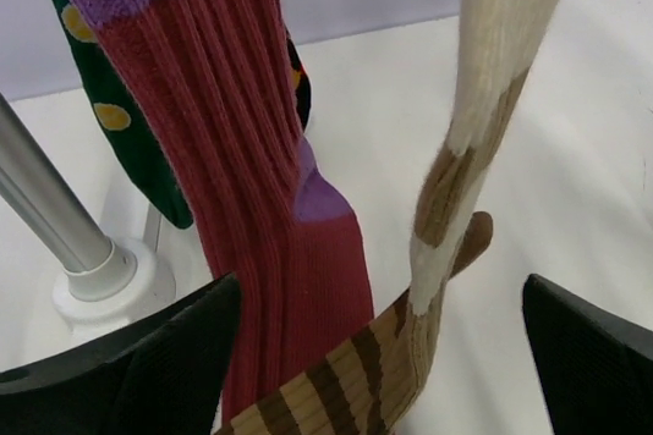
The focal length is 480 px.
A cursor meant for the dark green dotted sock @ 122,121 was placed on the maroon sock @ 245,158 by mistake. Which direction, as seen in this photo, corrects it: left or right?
left
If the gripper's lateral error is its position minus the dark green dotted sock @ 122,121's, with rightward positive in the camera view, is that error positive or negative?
positive
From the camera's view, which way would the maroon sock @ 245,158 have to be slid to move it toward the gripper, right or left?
right
